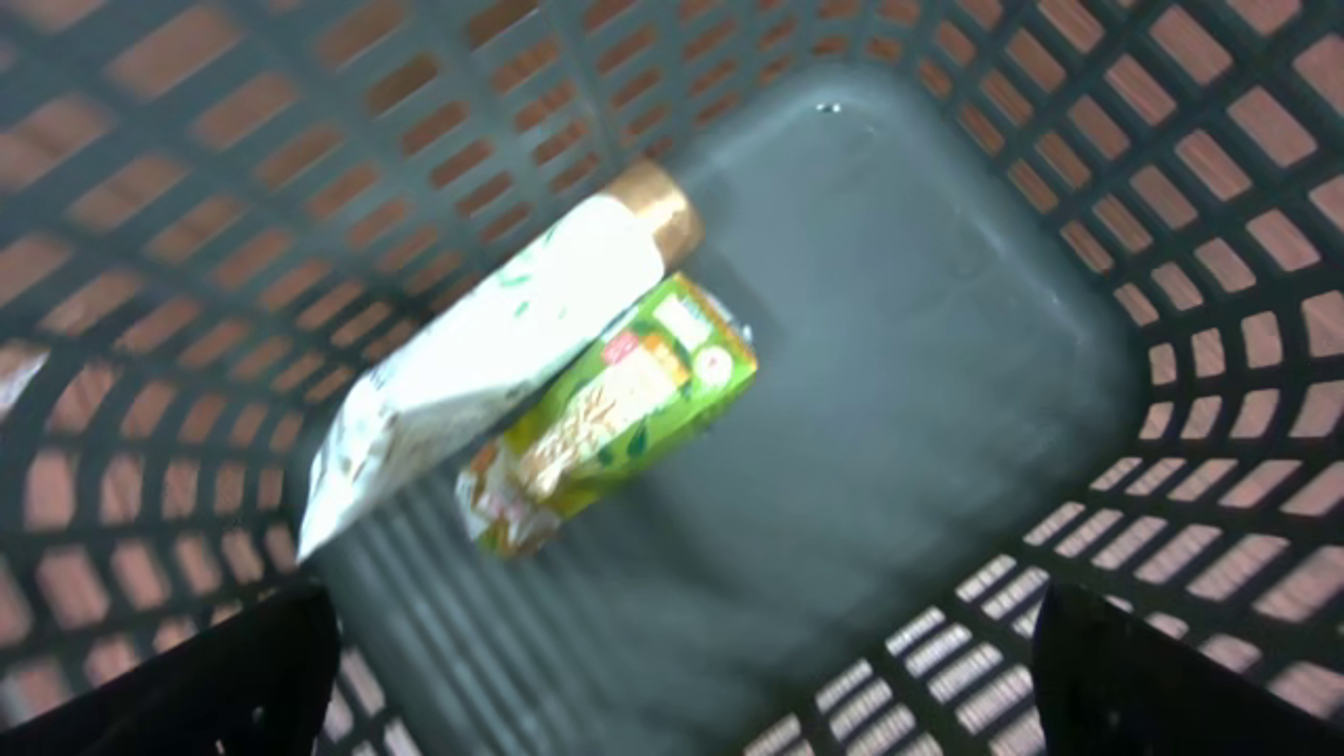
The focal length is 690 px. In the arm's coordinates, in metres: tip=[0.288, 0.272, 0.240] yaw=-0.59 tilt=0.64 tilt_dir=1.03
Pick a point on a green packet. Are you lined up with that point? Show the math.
Green packet: pixel (664, 368)
Where the gripper would land, going straight down: (688, 540)
Error right in the image ≈ -0.010 m
Error up in the image ≈ 0.070 m
Image right, in the arm's axes = (cos(yaw), sin(yaw)) = (cos(-0.59), sin(-0.59)) = (0.831, -0.556)
Image up, in the arm's axes = (-sin(yaw), cos(yaw)) = (0.556, 0.831)
Move = error right · image right + error up · image up = -0.010 · (0.831, -0.556) + 0.070 · (0.556, 0.831) = (0.031, 0.064) m
Goal = tip + move = (0.288, 0.272) + (0.031, 0.064) = (0.319, 0.336) m
Distance to move = √(0.031² + 0.064²) = 0.071 m
Lined up (within 0.02 m)? 0.071 ≥ 0.02, so no
